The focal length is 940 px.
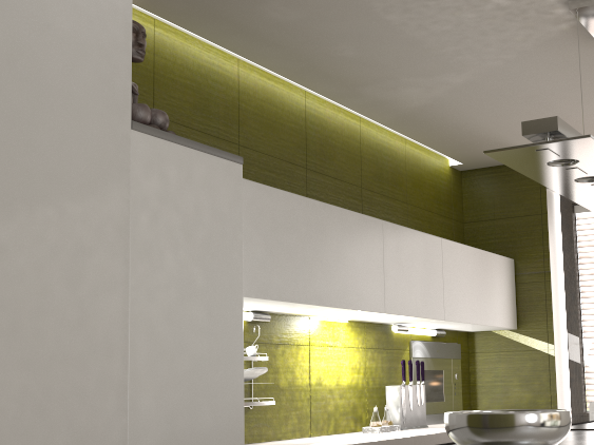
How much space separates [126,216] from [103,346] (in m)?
0.38

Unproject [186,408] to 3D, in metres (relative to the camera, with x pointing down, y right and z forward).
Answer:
(0.56, -0.33, 2.82)

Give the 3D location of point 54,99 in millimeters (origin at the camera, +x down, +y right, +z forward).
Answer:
(-320, -632, 2523)

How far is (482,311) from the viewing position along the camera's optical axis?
5174 mm

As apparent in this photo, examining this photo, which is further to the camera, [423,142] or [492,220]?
[492,220]

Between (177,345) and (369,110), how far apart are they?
85.7 inches

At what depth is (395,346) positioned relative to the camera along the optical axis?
4.97 meters

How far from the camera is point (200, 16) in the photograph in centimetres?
350

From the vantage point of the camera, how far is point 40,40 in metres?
2.51

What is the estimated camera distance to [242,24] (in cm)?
358

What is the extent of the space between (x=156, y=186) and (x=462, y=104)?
7.19 feet

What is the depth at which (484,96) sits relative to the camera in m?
4.44

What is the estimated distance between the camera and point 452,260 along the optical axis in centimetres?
489

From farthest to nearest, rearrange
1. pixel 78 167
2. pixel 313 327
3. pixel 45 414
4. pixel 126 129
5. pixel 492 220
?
1. pixel 492 220
2. pixel 313 327
3. pixel 126 129
4. pixel 78 167
5. pixel 45 414

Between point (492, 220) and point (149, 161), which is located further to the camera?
point (492, 220)

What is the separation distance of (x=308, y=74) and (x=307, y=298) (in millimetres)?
1051

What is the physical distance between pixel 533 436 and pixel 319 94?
8.46ft

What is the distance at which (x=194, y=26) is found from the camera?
360 cm

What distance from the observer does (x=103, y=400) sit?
2.54 m

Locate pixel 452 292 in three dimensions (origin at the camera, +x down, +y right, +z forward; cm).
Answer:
(37, 81, 485)

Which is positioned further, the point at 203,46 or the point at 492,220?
the point at 492,220

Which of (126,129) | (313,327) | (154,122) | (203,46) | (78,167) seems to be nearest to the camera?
(78,167)

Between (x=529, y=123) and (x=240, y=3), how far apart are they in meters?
1.20
